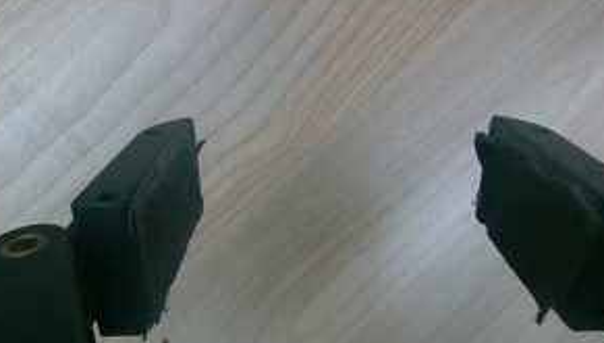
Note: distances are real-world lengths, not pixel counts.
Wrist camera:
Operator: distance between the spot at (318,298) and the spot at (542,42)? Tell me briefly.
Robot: About 13 cm apart.
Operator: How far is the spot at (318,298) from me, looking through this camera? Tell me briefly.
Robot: The spot at (318,298) sits about 16 cm away.
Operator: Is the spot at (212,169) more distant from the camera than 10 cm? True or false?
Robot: True
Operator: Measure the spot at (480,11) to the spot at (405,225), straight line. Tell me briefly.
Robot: Around 9 cm, point to point.
